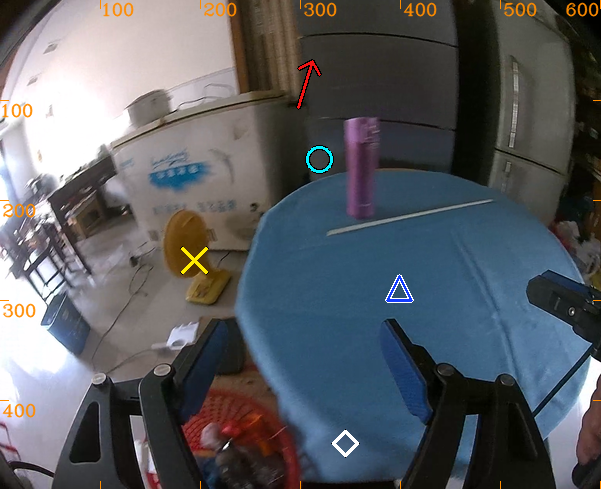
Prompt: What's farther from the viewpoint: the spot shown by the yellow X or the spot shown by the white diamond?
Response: spot shown by the yellow X

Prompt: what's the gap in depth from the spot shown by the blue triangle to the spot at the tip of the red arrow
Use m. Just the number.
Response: 0.324

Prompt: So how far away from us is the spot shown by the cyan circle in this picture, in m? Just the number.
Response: 0.924

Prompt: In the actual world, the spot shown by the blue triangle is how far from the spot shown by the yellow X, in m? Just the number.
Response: 1.014

